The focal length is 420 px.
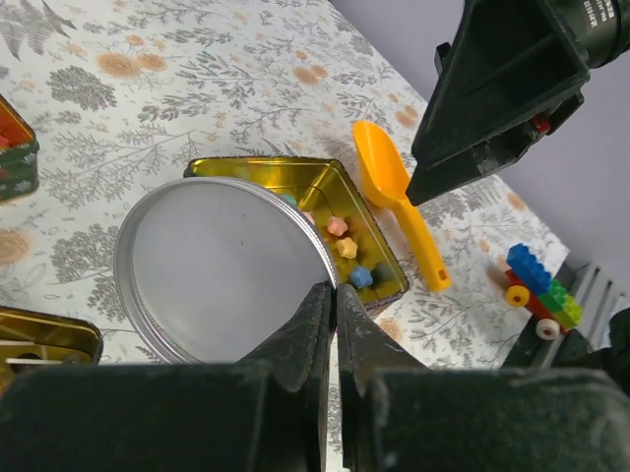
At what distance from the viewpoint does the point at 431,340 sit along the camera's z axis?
0.446m

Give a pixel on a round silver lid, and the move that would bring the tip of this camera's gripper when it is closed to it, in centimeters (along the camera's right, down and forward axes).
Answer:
(217, 265), offset (-4.2, -0.9, 0.6)

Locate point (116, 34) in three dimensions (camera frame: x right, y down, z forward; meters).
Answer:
(-0.230, -0.234, 0.504)

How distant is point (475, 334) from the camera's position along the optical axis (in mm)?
481

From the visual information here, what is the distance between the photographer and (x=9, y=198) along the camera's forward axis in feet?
1.100

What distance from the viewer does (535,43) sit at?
19.0cm

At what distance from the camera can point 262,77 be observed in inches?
23.06

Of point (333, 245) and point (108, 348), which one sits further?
point (333, 245)

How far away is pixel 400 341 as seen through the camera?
1.399ft

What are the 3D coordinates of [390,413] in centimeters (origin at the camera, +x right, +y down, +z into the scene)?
(0.6, 1.4, 3.2)

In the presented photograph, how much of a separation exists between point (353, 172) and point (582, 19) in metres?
0.354

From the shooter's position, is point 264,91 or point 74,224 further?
point 264,91

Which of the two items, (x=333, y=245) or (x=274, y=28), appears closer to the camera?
(x=333, y=245)

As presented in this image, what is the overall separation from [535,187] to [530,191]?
11 millimetres

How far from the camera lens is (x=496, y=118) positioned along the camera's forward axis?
0.631ft

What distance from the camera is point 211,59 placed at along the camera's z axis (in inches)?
21.94

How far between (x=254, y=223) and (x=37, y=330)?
204 millimetres

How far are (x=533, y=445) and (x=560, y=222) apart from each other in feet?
2.683
